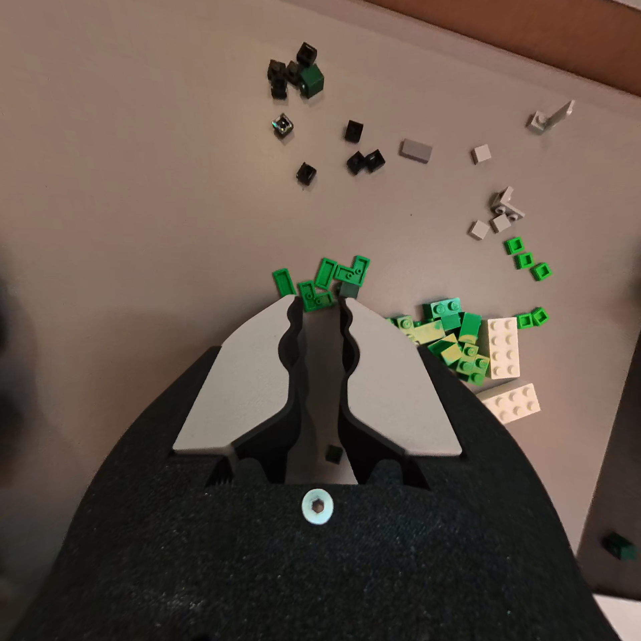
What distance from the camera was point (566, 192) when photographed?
6.03 inches

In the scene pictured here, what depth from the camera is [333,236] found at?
14.7cm

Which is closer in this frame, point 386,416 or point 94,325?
point 386,416

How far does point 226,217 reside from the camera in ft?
0.47

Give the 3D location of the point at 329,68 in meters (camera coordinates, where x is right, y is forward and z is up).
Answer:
(0.005, 0.143, 0.134)

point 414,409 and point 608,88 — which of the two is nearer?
point 414,409

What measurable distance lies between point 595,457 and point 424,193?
184 millimetres

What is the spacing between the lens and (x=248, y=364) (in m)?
0.09

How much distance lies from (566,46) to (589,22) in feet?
0.04

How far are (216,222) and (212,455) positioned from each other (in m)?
0.12

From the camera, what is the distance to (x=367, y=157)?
0.463 feet

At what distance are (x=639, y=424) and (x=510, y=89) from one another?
208 millimetres

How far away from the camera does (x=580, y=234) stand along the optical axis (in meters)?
0.15

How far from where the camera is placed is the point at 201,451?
6.2 centimetres

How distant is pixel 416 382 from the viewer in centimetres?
8.1

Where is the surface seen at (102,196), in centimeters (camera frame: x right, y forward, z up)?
(-11.2, 13.8, 6.4)

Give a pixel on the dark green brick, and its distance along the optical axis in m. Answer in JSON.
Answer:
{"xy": [311, 81], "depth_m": 0.135}

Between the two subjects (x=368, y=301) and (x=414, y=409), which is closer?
(x=414, y=409)
